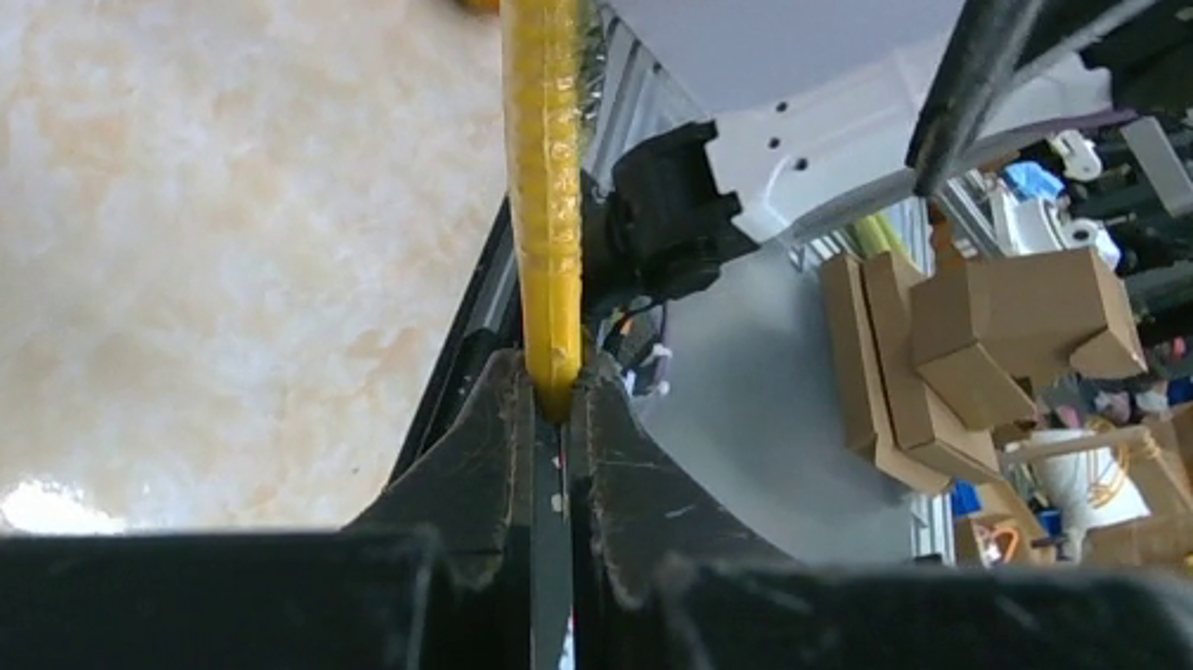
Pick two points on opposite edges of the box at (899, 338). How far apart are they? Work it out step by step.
Actual size ≈ 21.8 cm
Edge pixels: (868, 262), (958, 476)
Size in the image = √((958 − 868)² + (476 − 262)²) = 232 px
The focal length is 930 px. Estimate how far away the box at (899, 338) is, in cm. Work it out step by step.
Distance = focal length × actual size ÷ size in the image = 930 × 21.8 ÷ 232 = 87.4 cm
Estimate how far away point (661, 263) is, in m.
0.537
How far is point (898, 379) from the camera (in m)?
0.846
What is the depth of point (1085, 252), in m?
0.812
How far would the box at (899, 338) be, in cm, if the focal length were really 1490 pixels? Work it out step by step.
Distance = focal length × actual size ÷ size in the image = 1490 × 21.8 ÷ 232 = 140.0 cm
